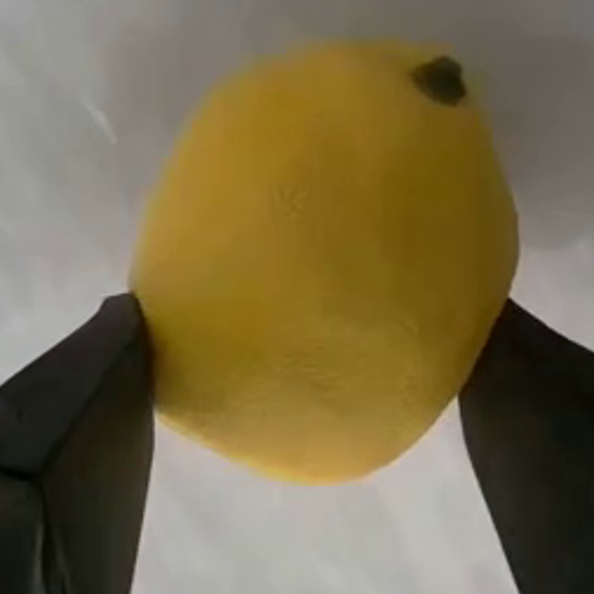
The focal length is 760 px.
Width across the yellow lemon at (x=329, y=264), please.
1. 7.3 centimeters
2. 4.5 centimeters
2
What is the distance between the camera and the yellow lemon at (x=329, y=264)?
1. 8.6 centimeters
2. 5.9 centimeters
1
